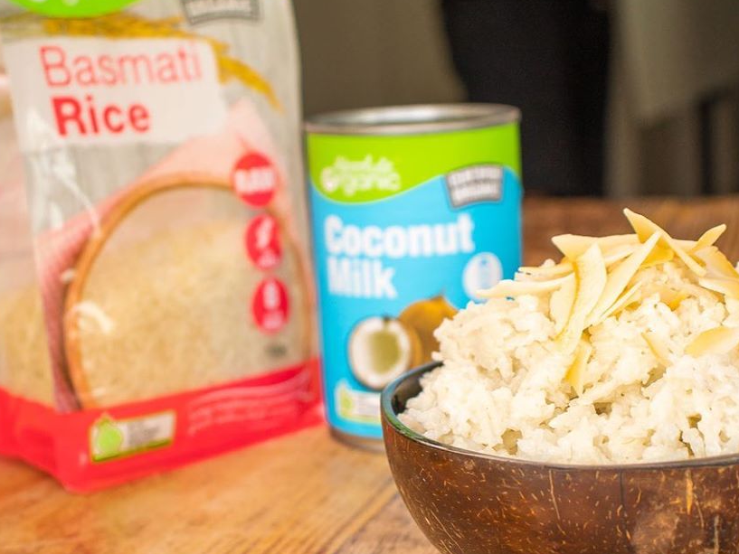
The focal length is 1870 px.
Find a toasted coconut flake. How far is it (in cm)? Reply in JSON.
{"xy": [584, 295], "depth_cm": 49.7}
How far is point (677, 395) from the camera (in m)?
0.475
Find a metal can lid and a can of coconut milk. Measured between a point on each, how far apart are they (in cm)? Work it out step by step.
Metal can lid: at (413, 120), depth ≈ 64.0 cm
Can of coconut milk: at (405, 239), depth ≈ 62.2 cm
Gap in the image plane ≈ 4.2 cm
Depth gap = 64.0 - 62.2 = 1.8 cm
Distance = √(gap in the image plane² + depth gap²) = √(4.2² + 1.8²) = 4.6 cm
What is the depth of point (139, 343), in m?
0.645
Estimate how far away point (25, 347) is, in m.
0.649
